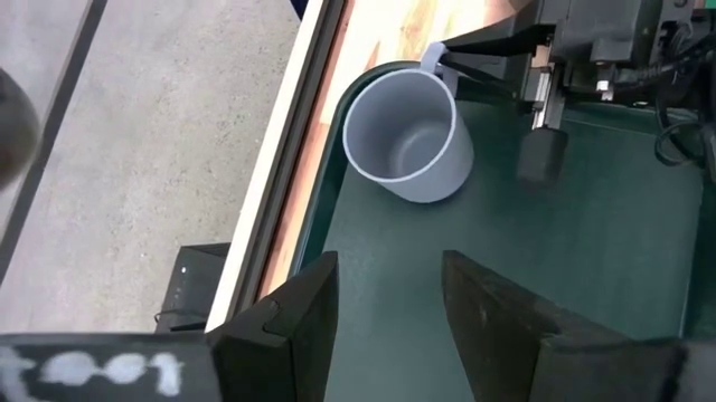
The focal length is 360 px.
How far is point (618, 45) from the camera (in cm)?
18.5
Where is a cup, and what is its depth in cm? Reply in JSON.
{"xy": [406, 135], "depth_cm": 35.7}
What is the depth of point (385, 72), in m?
0.367
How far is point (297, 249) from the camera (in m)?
0.353
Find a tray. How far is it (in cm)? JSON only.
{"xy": [597, 240], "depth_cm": 31.8}
